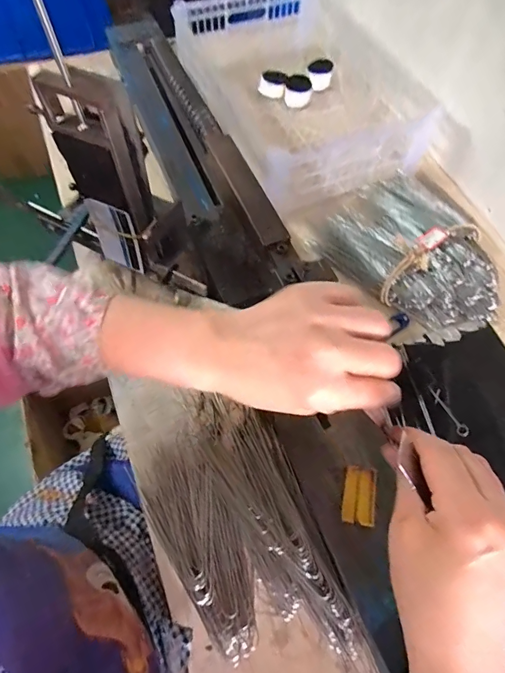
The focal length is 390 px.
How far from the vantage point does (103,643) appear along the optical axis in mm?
255

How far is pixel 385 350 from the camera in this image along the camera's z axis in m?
0.234

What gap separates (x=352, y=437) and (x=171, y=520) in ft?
0.663

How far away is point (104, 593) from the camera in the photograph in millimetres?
298

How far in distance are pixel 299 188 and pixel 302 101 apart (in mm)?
249

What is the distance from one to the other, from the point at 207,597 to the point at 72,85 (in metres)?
0.444

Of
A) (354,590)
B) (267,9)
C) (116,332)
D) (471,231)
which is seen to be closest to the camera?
(116,332)

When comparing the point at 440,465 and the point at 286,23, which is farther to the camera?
the point at 286,23

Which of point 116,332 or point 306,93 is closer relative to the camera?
point 116,332

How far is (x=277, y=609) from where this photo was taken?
37.6 cm

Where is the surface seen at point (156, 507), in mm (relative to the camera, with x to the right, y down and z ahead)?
(-100, 177, 404)

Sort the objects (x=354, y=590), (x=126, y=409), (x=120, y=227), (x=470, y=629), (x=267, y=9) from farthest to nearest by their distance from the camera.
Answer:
1. (x=267, y=9)
2. (x=126, y=409)
3. (x=120, y=227)
4. (x=354, y=590)
5. (x=470, y=629)

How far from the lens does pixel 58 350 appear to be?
262 mm

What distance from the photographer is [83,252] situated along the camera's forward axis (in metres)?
0.532

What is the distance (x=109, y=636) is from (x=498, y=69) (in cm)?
71.2

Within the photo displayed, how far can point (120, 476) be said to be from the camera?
1.632ft

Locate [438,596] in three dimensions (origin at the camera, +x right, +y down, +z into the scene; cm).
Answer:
(9.5, 13.3, 20.0)

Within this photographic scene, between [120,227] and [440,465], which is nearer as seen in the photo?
[440,465]

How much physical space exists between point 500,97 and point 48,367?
0.612 m

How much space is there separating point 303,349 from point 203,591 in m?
0.276

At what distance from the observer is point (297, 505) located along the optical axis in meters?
0.394

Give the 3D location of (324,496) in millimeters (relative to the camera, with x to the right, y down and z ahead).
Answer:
(71, 159, 389)

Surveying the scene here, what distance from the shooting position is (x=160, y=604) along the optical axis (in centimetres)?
37.4
